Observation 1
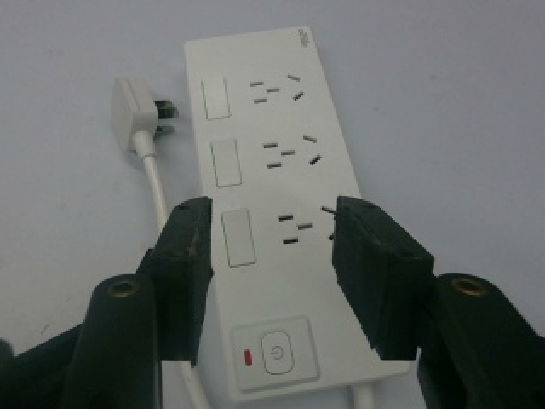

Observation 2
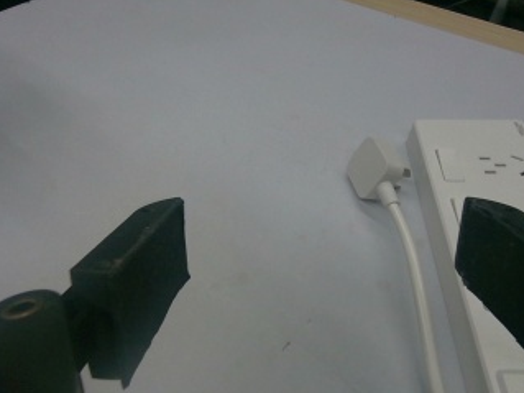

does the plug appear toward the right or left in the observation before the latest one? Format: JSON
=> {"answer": "left"}
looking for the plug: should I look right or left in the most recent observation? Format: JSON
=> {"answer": "right"}
